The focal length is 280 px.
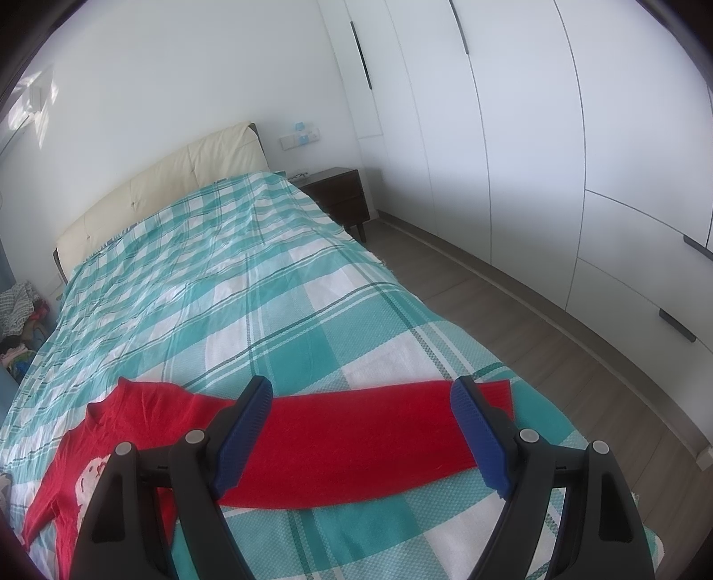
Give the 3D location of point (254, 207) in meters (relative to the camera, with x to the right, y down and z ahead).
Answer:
(-0.419, -0.342, 1.044)

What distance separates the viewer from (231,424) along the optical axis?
73 millimetres

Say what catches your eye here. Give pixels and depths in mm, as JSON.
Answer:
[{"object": "dark nightstand", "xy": [343, 196], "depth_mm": 1517}, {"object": "headboard", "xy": [178, 178], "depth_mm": 1241}]

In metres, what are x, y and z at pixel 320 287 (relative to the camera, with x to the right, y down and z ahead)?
(-0.051, -0.004, 0.389)

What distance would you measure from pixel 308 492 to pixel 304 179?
65.18 inches

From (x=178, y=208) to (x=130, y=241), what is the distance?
0.327m

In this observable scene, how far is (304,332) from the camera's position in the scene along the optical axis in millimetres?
322

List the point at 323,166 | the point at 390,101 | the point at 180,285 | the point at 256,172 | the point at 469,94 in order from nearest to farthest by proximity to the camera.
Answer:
the point at 180,285
the point at 469,94
the point at 390,101
the point at 256,172
the point at 323,166

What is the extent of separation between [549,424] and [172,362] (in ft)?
1.640

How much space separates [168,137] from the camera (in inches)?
48.45

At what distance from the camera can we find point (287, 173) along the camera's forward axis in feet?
5.458

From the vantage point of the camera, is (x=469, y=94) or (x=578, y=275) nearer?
(x=578, y=275)

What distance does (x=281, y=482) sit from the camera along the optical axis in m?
0.184

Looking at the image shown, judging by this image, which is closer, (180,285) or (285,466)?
(285,466)

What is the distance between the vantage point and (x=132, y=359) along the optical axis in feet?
1.310

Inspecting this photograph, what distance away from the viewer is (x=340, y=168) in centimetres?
161.3

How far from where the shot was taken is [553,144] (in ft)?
1.796

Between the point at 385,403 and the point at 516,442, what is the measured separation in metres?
0.163
